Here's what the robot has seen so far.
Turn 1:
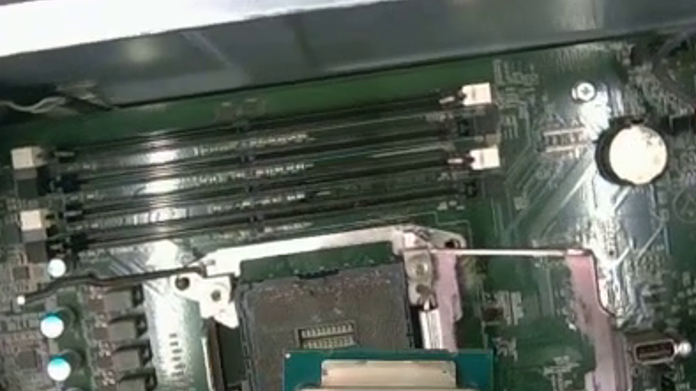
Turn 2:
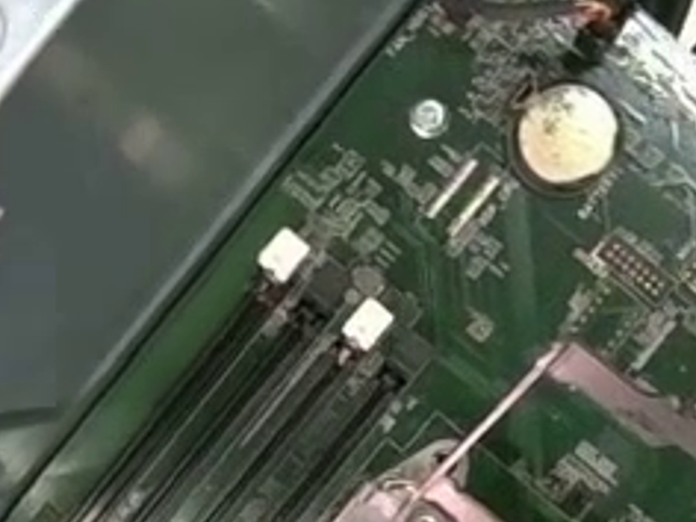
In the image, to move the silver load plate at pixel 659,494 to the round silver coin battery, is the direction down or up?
up
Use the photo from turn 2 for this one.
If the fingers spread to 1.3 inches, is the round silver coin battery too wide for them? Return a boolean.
false
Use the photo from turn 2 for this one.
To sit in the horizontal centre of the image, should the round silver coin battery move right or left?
left
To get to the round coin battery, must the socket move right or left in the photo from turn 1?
right
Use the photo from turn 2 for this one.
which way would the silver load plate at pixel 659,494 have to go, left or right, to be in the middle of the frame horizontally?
left
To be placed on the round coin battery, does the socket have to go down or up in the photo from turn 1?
up
